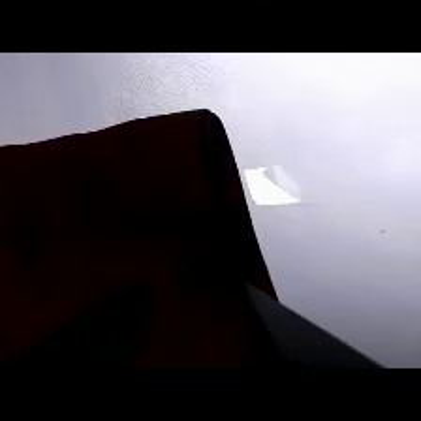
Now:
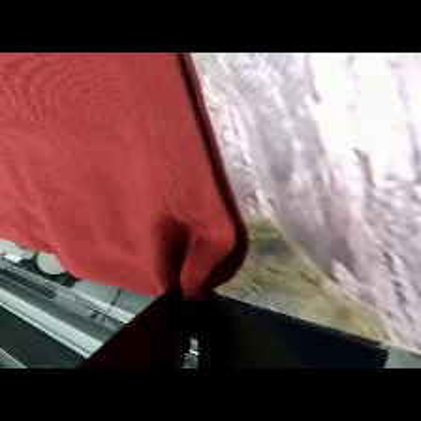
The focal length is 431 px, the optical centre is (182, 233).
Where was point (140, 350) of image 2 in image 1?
on the gripper
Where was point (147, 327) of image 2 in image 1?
on the gripper
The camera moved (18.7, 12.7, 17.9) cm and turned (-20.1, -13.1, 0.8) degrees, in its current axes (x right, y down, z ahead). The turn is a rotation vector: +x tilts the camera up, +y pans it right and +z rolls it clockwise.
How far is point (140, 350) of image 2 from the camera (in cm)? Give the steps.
Same point in image 1: it moves with the camera, so can't triangulate
Estimated depth ≈ 10.6 cm
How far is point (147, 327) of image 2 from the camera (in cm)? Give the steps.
Same point in image 1: it moves with the camera, so can't triangulate
Estimated depth ≈ 12.0 cm
